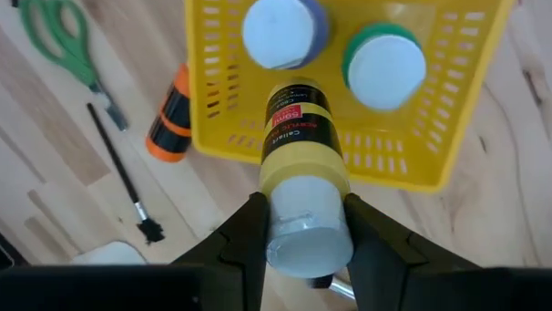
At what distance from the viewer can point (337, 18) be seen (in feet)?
0.629

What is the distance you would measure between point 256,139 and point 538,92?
0.593 ft

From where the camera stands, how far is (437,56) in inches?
6.82

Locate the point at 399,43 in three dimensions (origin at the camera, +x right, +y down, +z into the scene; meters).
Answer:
(0.042, -0.038, 0.101)

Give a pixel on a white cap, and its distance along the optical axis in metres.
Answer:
(384, 67), 0.105 metres

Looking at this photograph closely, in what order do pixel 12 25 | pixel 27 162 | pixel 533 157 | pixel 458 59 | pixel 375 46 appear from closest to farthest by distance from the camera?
pixel 375 46 < pixel 458 59 < pixel 533 157 < pixel 12 25 < pixel 27 162

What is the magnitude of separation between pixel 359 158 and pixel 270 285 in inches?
7.44

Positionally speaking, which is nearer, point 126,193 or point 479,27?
point 479,27

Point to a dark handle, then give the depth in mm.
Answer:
(122,176), 290 mm

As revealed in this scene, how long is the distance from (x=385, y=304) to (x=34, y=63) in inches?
13.21

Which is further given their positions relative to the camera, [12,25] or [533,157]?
[12,25]

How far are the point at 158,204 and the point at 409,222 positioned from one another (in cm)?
23.6

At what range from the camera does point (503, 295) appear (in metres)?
0.036

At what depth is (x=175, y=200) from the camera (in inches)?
11.47

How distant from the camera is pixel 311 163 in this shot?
102 mm

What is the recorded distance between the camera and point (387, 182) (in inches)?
6.70

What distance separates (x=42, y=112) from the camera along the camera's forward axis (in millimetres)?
287

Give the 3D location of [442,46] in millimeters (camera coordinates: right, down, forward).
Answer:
(95, -62, 168)

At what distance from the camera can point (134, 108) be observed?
259mm
